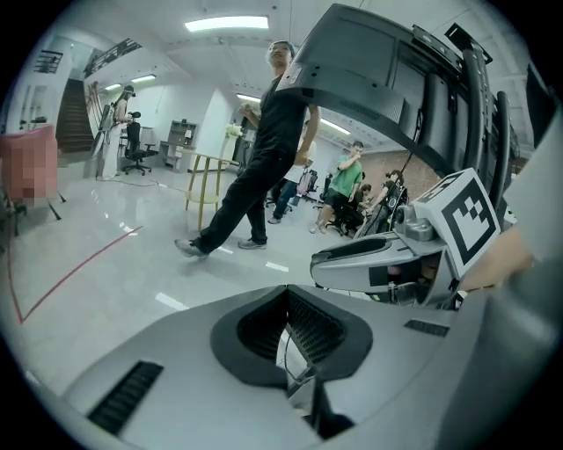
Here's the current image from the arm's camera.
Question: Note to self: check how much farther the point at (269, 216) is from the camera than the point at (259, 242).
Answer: About 3.2 feet.

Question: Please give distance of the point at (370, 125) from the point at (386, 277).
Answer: About 1.3 feet.

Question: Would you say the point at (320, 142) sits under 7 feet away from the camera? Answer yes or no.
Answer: No.

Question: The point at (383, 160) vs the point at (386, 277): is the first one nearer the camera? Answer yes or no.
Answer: No.

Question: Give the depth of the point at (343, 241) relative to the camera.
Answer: About 8.2 feet.

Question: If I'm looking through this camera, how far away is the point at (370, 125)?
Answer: About 0.9 feet.

